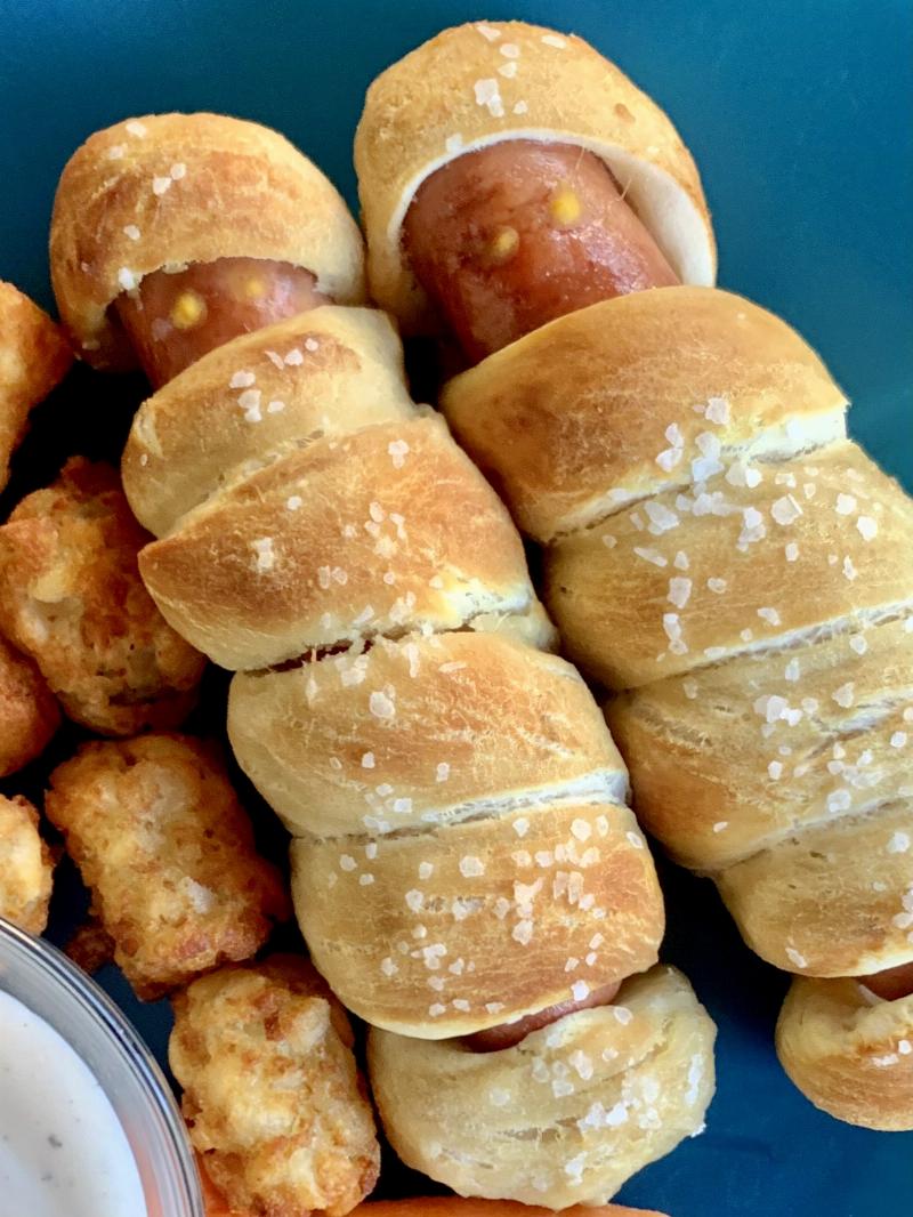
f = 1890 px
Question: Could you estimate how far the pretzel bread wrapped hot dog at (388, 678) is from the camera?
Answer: 21.4 centimetres

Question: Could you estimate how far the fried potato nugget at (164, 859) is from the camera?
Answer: 23.6 centimetres

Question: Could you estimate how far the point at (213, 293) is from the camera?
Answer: 22.7 centimetres

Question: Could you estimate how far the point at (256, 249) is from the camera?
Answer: 22.6 centimetres

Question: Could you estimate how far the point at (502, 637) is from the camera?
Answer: 22.0 centimetres

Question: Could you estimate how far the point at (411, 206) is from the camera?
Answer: 23.2 centimetres

